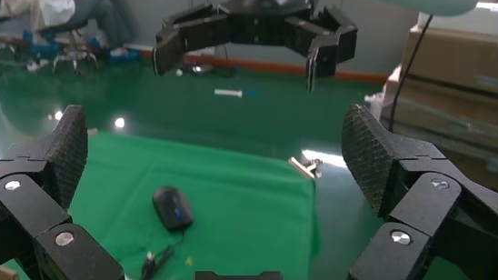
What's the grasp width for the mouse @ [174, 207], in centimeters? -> Roughly 6 centimeters.
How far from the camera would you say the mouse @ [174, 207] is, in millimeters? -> I'd say 709 millimeters.
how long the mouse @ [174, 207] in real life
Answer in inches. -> It comes to about 4 inches.
